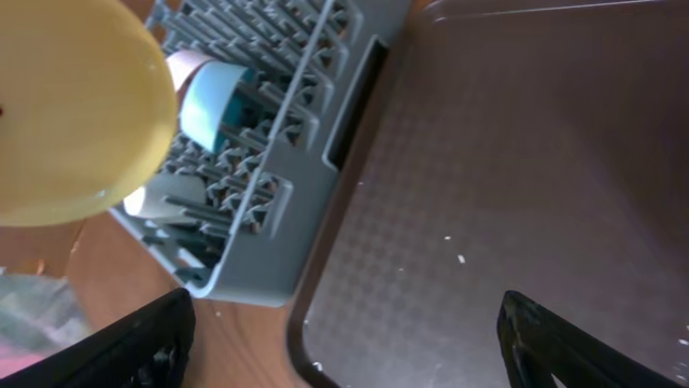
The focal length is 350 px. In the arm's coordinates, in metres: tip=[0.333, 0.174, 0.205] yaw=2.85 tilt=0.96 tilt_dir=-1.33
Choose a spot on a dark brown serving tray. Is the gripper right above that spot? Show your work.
Dark brown serving tray: pixel (512, 190)
Going straight down, the gripper lands at: (512, 323)
Error right in the image: about 0.016 m
Error up in the image: about 0.100 m
Image right, in the arm's axes = (cos(yaw), sin(yaw)) = (cos(2.85), sin(2.85)) = (-0.958, 0.287)
Image up, in the arm's axes = (-sin(yaw), cos(yaw)) = (-0.287, -0.958)
Move = error right * image right + error up * image up = 0.016 * (-0.958, 0.287) + 0.100 * (-0.287, -0.958) = (-0.044, -0.091) m
Goal = tip + move = (0.333, 0.174) + (-0.044, -0.091) = (0.289, 0.083) m
Distance to move = sqrt((-0.044)^2 + (-0.091)^2) = 0.101 m
Lined up (within 0.02 m)? 0.101 >= 0.02, so no
